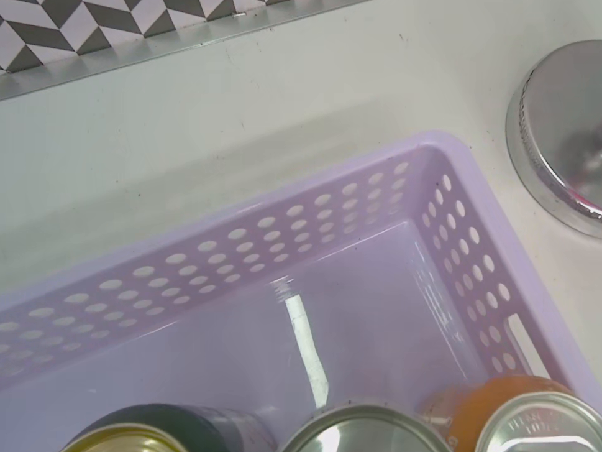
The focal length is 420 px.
How far does the spot at 346,335 lie from the point of view of this shot?
a: 14.1 cm
b: 44.6 cm
c: 7.9 cm
d: 25.1 cm
d
Find the difference in distance from the camera, the spot at 519,222 versus the spot at 154,245.
a: 3.7 cm
b: 2.5 cm
c: 8.1 cm
d: 5.5 cm
c
In three-dimensional space, how far apart are the spot at 154,245 and the spot at 519,222?
a: 23.2 cm
b: 51.9 cm
c: 15.5 cm
d: 34.7 cm
a
What's the depth to the spot at 481,262?
a: 20.2 cm
b: 11.9 cm
a
What's the camera's distance to the spot at 522,170?
a: 28.4 cm
b: 58.0 cm
a
How far away from the viewer does the spot at 43,235 sit?
a: 10.2 cm
b: 49.5 cm
c: 29.2 cm
d: 17.2 cm
c
Range to the spot at 591,144?
a: 26.6 cm
b: 79.8 cm
c: 38.4 cm
d: 55.4 cm
a
distance the spot at 591,144 and the spot at 43,235
a: 36.9 cm
b: 12.7 cm
c: 21.7 cm
a
